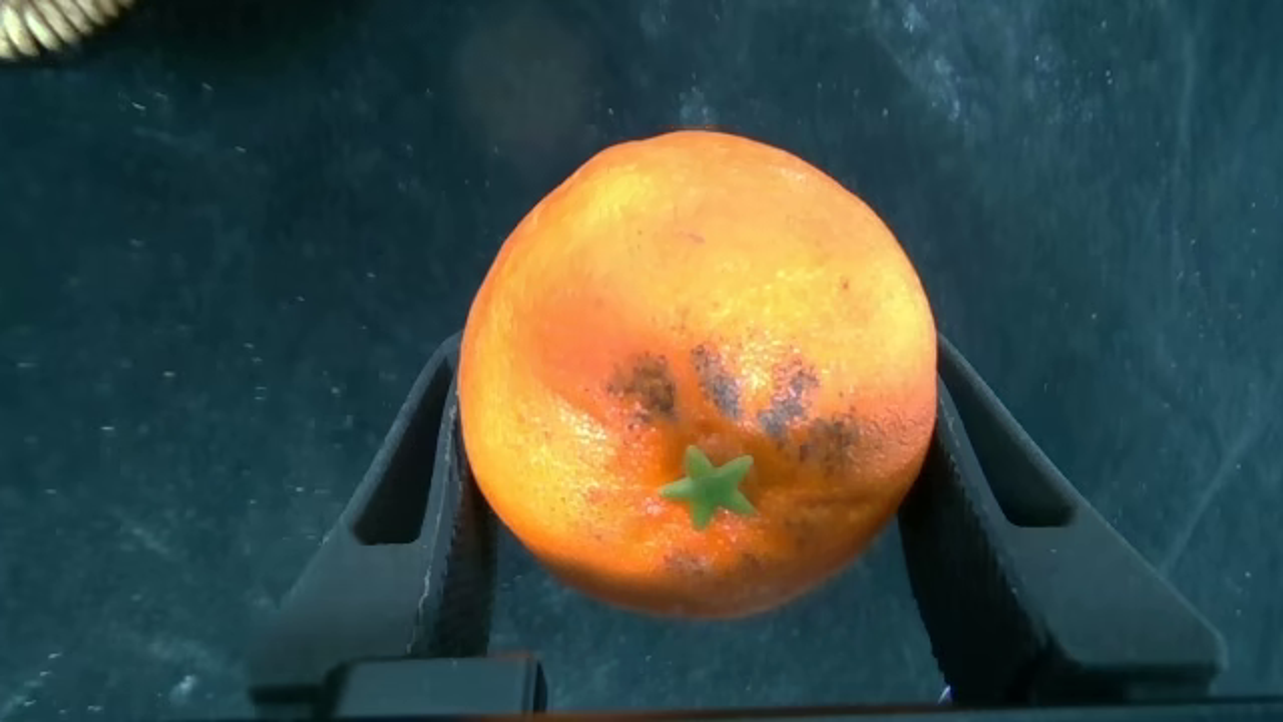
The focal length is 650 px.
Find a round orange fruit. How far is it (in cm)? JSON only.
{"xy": [696, 362], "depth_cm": 7.4}
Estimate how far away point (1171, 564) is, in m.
0.237
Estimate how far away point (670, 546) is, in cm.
7.8
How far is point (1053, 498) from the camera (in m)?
0.082
